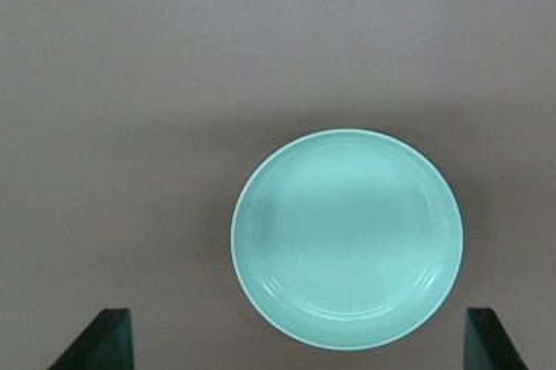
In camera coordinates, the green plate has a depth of 496 mm.
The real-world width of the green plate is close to 196 mm.
